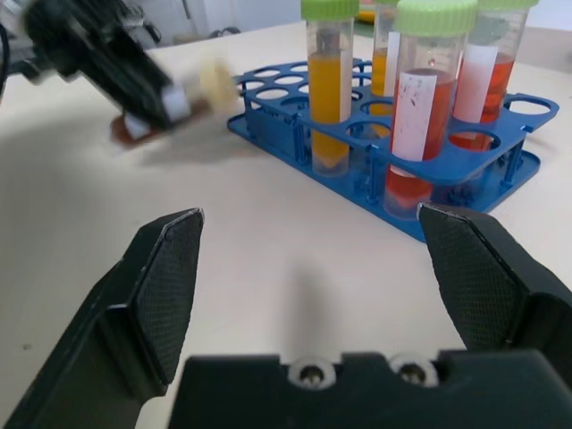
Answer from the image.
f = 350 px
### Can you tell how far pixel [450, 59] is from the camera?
It's 155 mm away.

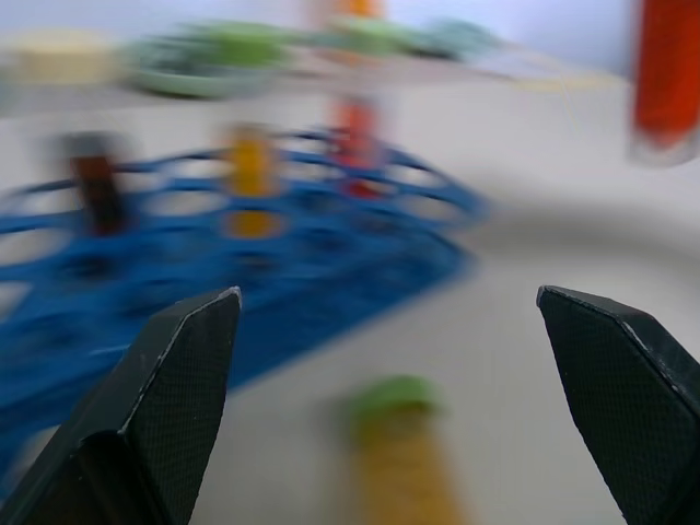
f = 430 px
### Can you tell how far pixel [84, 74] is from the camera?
It's 147 mm away.

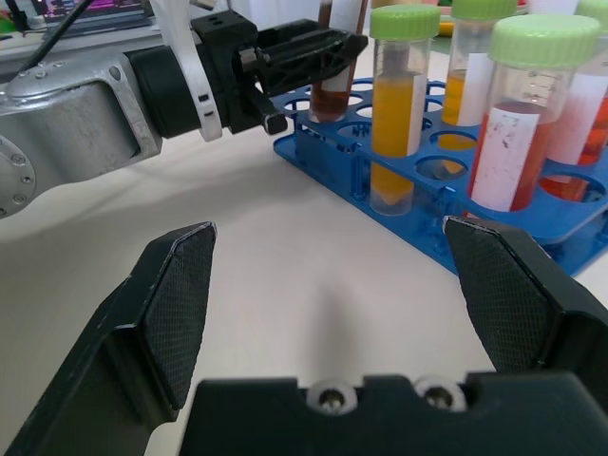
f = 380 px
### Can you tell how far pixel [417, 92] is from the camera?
It's 194 mm away.

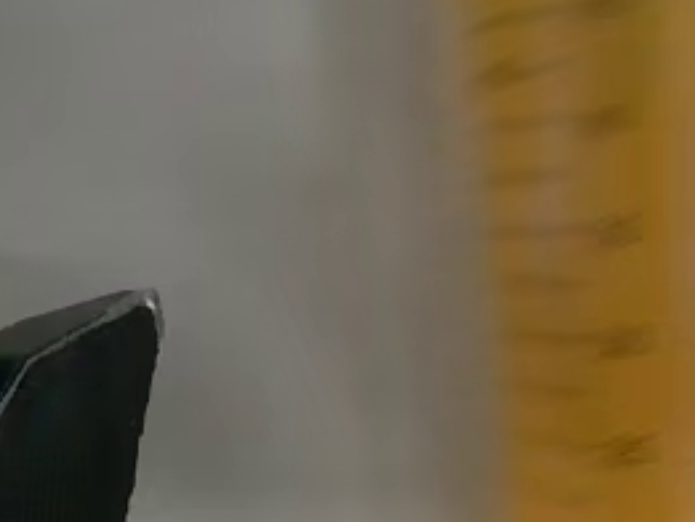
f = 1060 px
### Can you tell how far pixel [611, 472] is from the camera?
It's 96 mm away.

